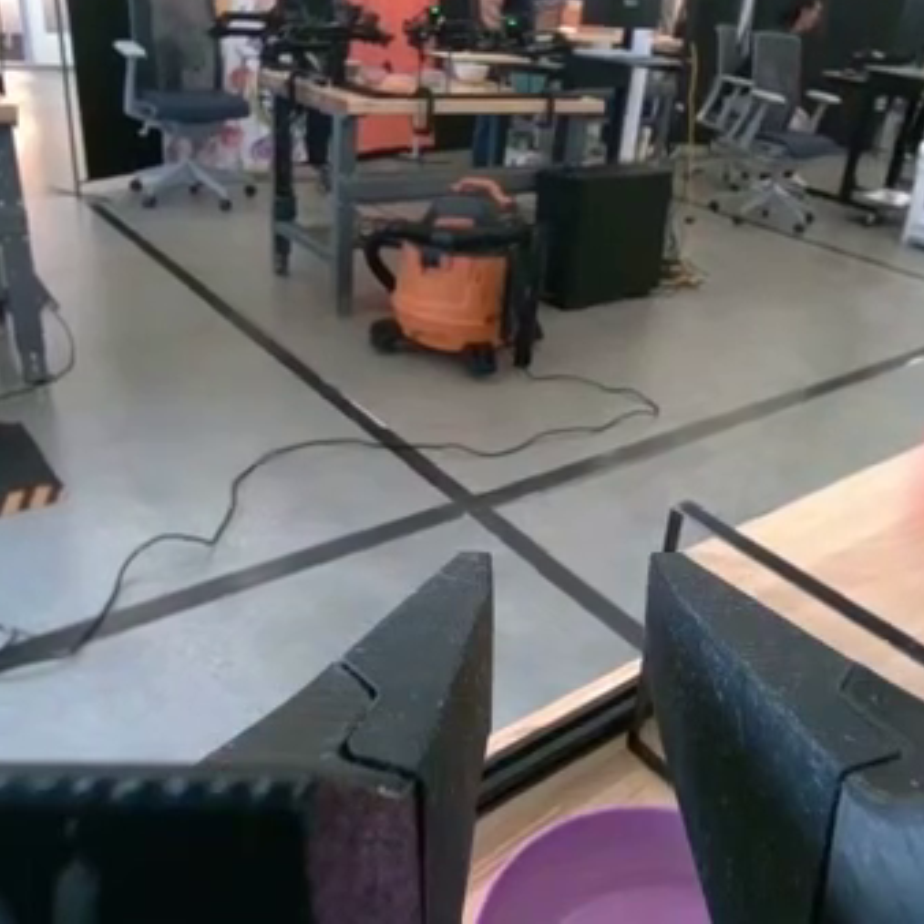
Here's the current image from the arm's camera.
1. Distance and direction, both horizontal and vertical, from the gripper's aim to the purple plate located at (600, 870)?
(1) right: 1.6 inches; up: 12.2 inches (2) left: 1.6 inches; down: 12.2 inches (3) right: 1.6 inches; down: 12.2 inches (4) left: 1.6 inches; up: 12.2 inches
3
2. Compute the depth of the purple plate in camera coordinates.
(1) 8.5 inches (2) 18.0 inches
2
